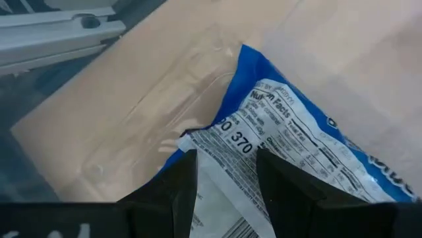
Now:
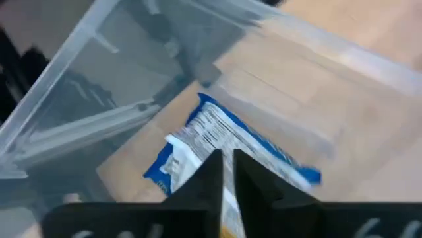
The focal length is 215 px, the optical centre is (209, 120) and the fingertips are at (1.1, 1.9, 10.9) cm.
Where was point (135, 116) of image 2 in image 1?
[75, 36]
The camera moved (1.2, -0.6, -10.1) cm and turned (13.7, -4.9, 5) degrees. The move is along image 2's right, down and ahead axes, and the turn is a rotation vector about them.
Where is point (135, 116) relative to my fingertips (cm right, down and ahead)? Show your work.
In image 1: (75, 36)
Lens distortion: small
Corrected for the turn = (75, 36) rotated by (-13.7, 4.9, -5) degrees = (102, 103)
Shift in x = 102 - 135 = -33 px
Pixels from centre = 102 - 209 = -107 px
Depth = (focal length · move right - pixels from centre · move ahead) / shift = (215 · 1.2 - (-107) · (-10.1)) / (-33) = (258 - 1080.7) / (-33) = -822.7 / (-33) = 24.9 cm
Right of the camera = (x - centre x) · depth / focal length = (135 - 209) · 24.9 / 215 = -8.6 cm
Down from the camera = (y - centre y) · depth / focal length = (116 - 120) · 24.9 / 215 = -0.5 cm
From the fingertips = (right, down, depth) - fingertips = (-8.6, -0.5, 24.9) - (1.1, 1.9, 10.9) = (-9.7, -2.4, 14.0) cm
Between the fingers? no
